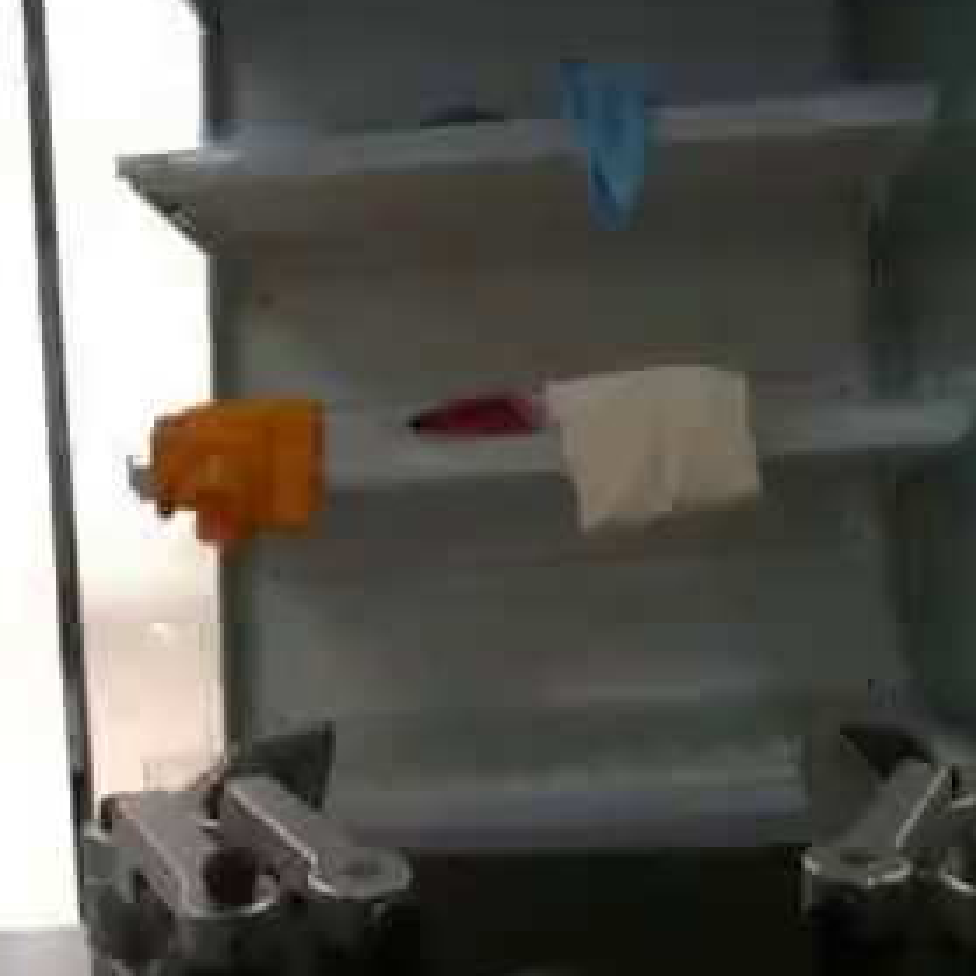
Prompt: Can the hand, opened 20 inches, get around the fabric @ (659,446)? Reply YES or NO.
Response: YES

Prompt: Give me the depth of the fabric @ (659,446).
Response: Around 46.9 inches

